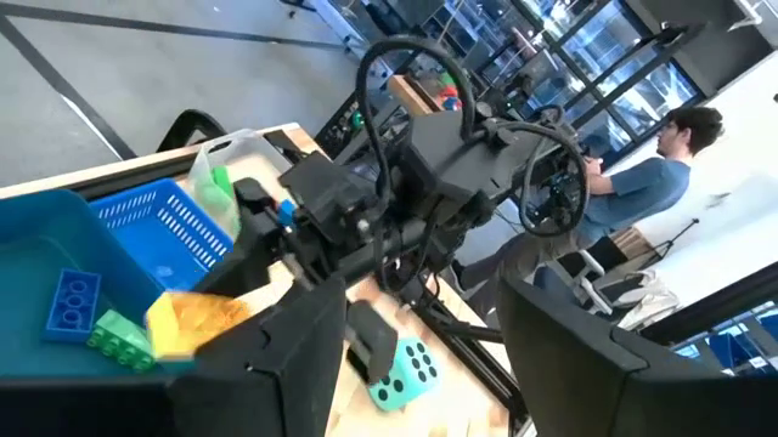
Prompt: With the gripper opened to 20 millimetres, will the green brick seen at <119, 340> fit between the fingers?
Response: no

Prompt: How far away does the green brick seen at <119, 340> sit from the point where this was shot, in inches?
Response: 14.2 inches

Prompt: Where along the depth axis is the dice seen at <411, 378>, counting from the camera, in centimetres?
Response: 53.5 centimetres

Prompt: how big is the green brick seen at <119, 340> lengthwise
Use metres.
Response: 0.058 metres

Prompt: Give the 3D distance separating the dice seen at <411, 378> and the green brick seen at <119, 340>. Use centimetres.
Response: 34.5 centimetres

